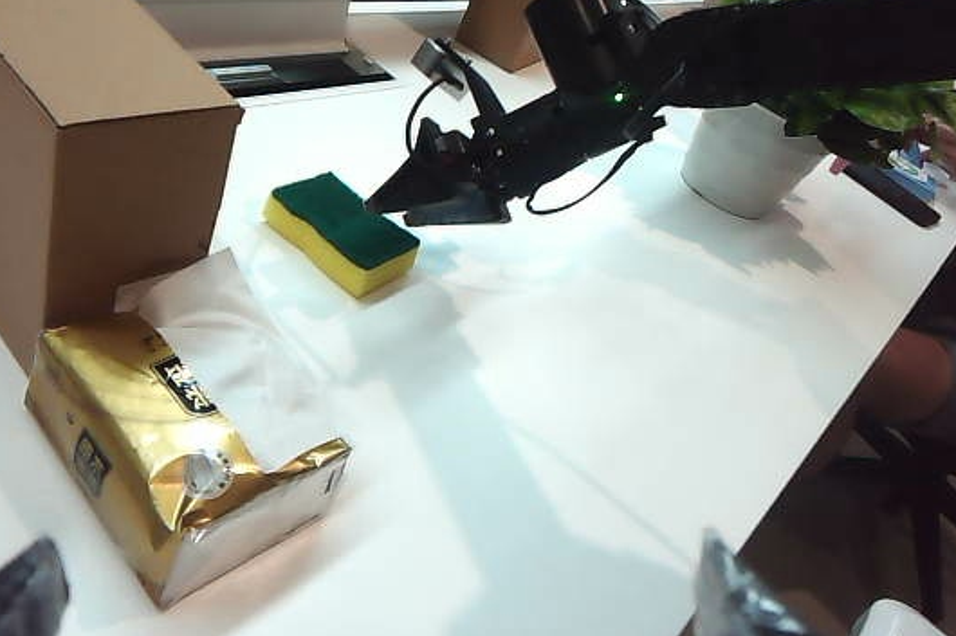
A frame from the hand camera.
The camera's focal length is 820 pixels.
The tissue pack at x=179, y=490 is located 30.1 centimetres from the end effector's fingertips.
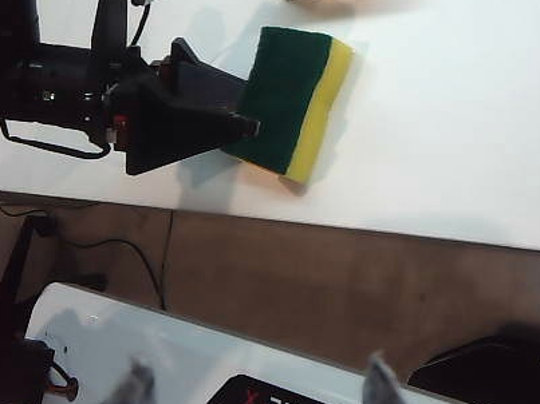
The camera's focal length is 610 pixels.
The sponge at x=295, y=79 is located 34.2 centimetres from the end effector's fingertips.
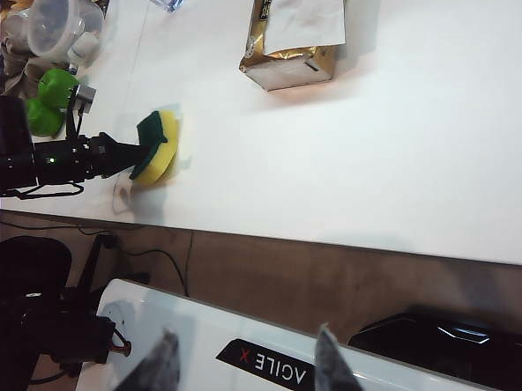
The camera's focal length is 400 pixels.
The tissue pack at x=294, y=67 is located 36.5 centimetres from the end effector's fingertips.
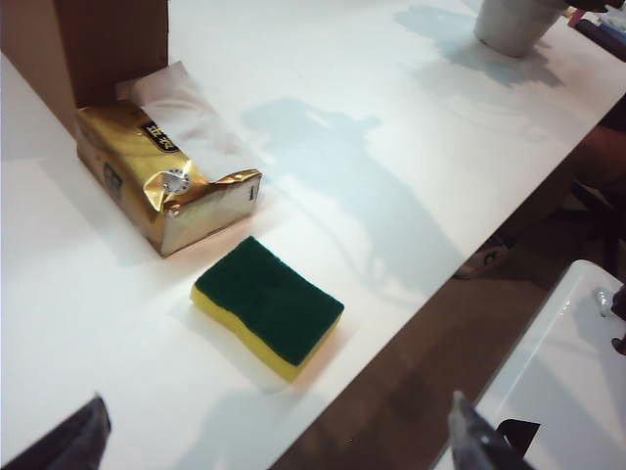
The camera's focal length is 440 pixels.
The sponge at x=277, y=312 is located 25.0 centimetres from the end effector's fingertips.
